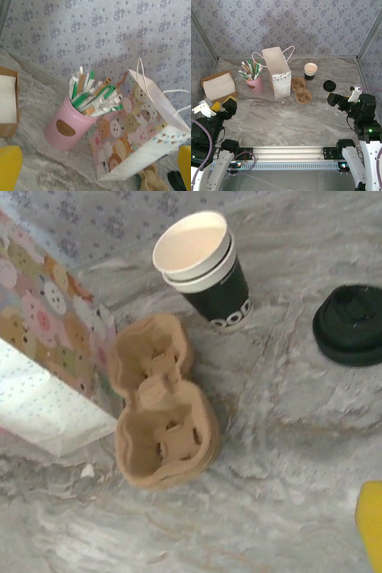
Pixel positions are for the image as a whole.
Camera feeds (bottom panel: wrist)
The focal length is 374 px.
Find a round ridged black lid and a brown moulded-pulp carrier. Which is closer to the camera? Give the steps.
Round ridged black lid: at (360, 325), depth ~ 35.8 cm
Brown moulded-pulp carrier: at (161, 403), depth ~ 40.5 cm
Comparison: 35.8 < 40.5
Answer: round ridged black lid
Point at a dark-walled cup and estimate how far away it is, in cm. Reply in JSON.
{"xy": [221, 298], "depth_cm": 41.6}
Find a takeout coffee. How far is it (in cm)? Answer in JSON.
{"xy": [190, 237], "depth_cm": 42.6}
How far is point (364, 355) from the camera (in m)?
0.35
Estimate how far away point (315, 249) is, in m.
0.48
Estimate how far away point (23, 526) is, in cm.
47.2
